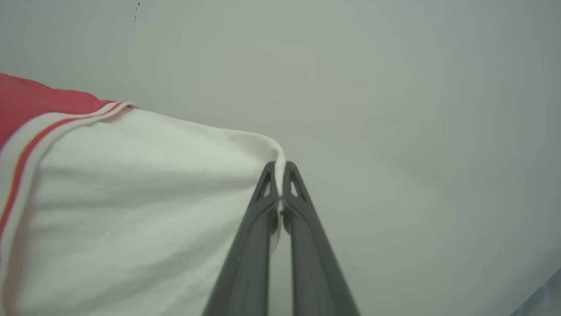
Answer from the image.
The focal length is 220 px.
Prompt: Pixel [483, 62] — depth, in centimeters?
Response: 42.3 centimeters

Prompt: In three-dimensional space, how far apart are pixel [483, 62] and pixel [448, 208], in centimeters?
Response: 32.5 centimeters

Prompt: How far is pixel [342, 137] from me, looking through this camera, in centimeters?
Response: 47.0 centimeters

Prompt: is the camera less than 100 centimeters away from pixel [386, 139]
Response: Yep

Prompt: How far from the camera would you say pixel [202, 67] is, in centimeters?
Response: 43.0 centimeters

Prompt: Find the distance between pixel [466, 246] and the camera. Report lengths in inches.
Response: 21.8 inches

